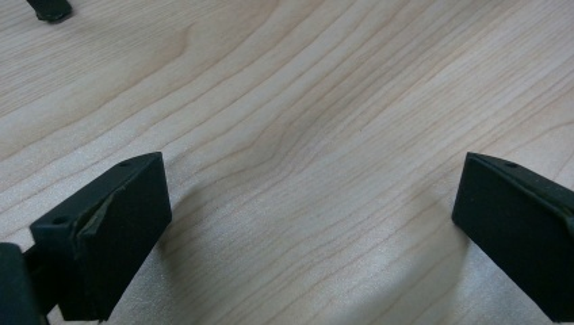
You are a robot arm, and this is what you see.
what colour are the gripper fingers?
Black
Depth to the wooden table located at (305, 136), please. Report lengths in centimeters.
Along the camera's viewing axis, the wooden table located at (305, 136) is 8.3 centimetres out.
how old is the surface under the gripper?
Can't tell its age from a photo.
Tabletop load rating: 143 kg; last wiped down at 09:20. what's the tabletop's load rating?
143 kg
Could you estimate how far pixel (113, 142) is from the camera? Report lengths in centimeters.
The distance from the camera to pixel (113, 142) is 8.2 centimetres.
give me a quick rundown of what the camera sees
Two gripper fingers come in from the left and right edges over a bare surface with a wood-grain pattern. There's nothing between them, and a small piece of something dark is cut off at the top left corner.
